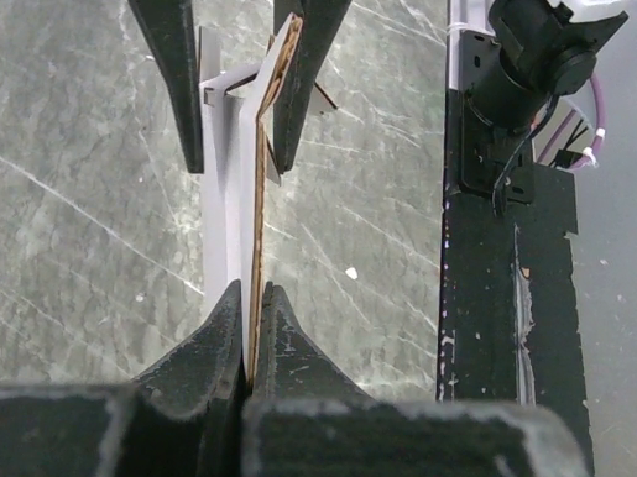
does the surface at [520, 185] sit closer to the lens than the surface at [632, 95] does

yes

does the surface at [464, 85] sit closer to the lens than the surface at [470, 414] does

no

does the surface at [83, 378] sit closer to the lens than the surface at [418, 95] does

yes

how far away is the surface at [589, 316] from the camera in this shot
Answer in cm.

approximately 45.1 cm

